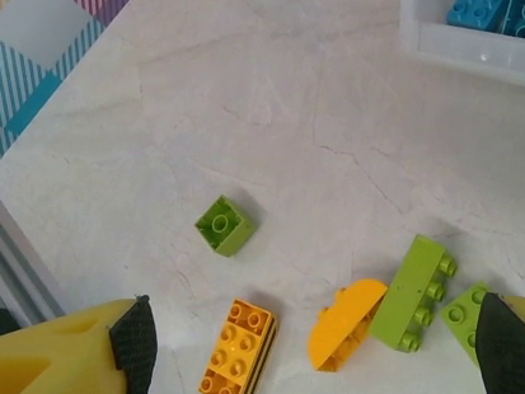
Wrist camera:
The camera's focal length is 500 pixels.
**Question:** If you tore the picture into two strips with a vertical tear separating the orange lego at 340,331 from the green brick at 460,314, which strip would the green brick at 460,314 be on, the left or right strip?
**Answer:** right

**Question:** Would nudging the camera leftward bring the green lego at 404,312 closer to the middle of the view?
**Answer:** no

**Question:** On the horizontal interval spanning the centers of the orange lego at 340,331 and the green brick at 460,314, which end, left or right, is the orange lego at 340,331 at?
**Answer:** left

